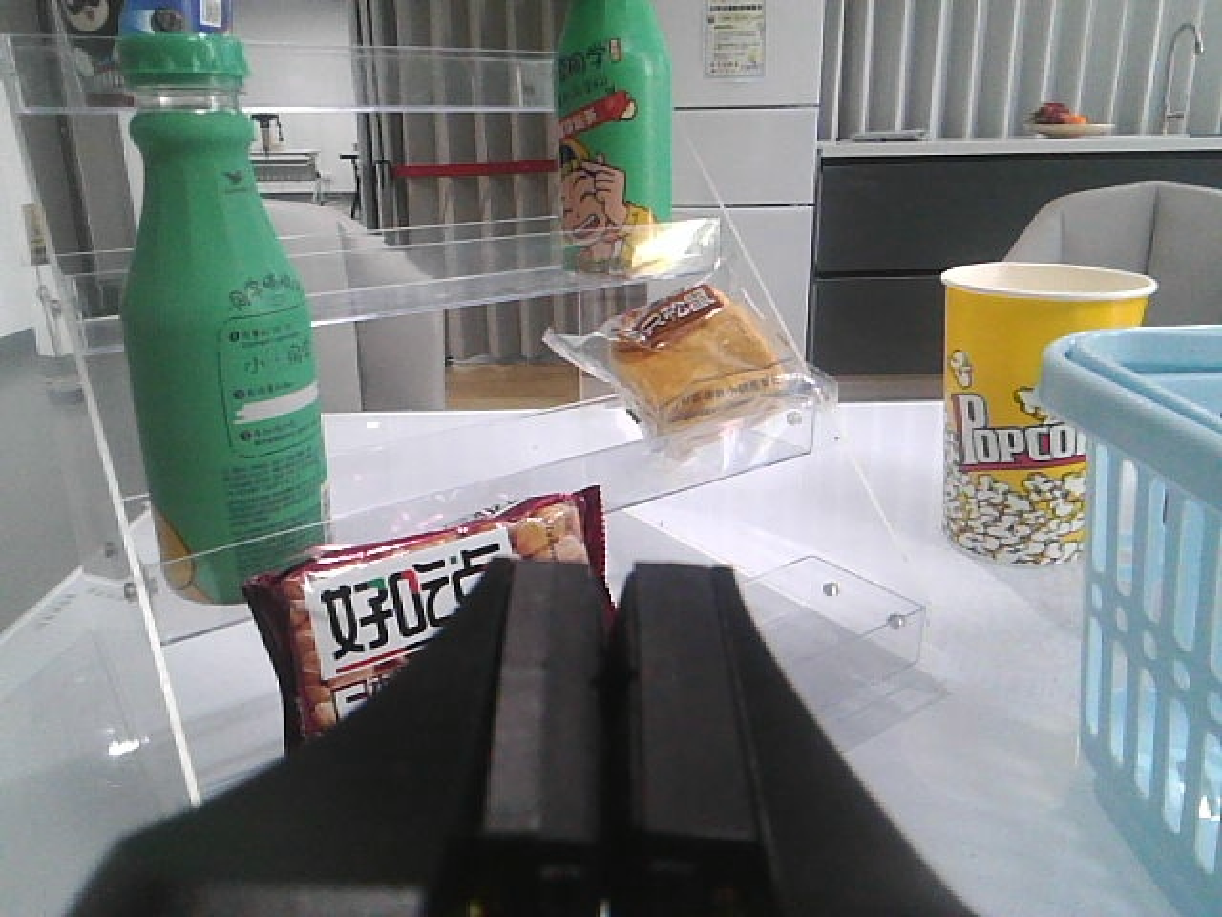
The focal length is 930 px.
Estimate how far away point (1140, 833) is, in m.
0.36
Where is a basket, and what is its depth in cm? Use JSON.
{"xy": [1138, 390], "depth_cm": 31.3}
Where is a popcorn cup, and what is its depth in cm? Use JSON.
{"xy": [1016, 459], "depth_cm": 57.6}
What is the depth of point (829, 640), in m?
0.52
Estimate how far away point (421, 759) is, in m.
0.07
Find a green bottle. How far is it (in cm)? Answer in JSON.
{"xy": [218, 342], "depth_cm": 33.1}
